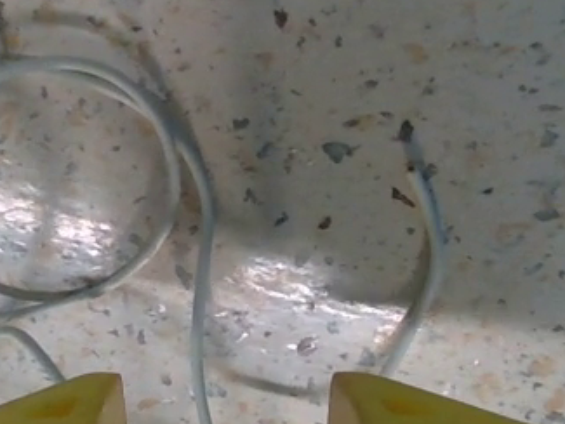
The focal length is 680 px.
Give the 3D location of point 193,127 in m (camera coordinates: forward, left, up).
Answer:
(0.101, 0.013, 0.013)

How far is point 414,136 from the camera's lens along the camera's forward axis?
9.9cm

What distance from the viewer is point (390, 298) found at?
110 mm

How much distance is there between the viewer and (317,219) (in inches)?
4.16

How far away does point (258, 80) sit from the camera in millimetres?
97

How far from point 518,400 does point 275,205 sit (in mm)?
51

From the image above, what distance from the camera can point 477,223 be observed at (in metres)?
0.10

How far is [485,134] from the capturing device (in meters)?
0.10

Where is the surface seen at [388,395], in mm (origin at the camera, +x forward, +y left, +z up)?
(85, -13, -22)

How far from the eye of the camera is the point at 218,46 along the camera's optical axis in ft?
0.31

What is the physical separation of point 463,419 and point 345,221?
0.04m

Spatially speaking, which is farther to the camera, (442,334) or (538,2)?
(442,334)

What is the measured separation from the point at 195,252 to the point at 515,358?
0.175 ft

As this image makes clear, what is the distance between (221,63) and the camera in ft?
0.32

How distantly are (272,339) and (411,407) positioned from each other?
3.7cm

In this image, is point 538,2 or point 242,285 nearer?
point 538,2

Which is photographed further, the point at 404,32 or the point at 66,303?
the point at 66,303

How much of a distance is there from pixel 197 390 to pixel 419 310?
0.133 feet

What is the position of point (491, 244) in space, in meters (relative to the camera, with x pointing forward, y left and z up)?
(0.106, -0.031, -0.005)

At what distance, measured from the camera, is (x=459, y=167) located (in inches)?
3.97
